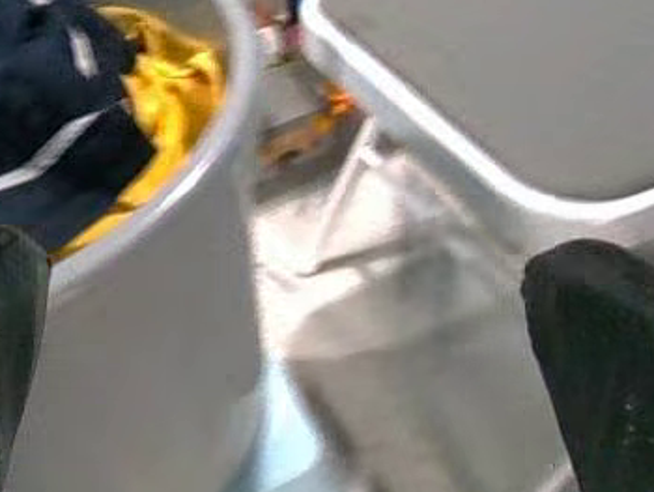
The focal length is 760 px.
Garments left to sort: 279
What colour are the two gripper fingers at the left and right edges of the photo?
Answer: Black or very dark grey
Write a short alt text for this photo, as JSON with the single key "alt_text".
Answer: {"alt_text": "Blurry view between dark gripper fingers of a grey container holding cloth, beside a grey surface with rounded corners"}
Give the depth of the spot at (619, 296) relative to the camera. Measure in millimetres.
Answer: Somewhere near 85 millimetres.
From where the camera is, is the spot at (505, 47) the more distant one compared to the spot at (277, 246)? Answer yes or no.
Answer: No
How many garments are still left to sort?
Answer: There are 279 garments left to sort.
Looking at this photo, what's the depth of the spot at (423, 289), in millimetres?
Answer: About 1017 millimetres from the camera.
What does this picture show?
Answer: A blurry close view from a gripper shows a grey container with dark blue and yellow fabric in it, next to a grey surface with a pale rim and a rounded corner.
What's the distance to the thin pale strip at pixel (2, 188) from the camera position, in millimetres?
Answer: Estimated at 322 millimetres.
